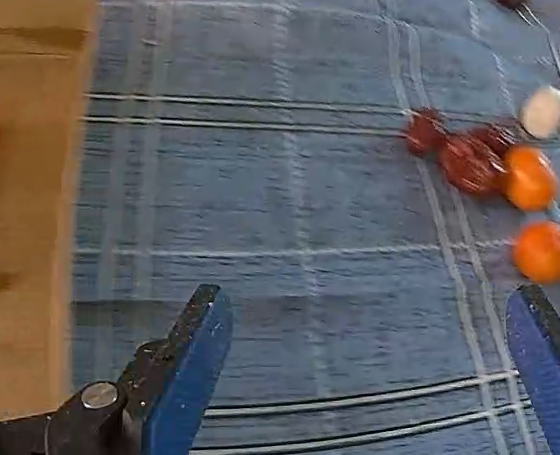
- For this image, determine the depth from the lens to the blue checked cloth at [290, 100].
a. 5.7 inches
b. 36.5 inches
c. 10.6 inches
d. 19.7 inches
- c
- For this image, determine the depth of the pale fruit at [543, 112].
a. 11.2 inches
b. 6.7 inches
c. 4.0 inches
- a
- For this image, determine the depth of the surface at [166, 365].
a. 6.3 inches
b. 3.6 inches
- b
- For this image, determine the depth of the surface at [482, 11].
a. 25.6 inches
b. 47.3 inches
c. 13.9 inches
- c
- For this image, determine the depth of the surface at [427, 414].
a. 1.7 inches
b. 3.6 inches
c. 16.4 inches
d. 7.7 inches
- d
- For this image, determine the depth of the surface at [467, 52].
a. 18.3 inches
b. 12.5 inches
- b
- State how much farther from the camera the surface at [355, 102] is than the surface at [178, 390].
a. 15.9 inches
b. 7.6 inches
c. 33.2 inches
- b
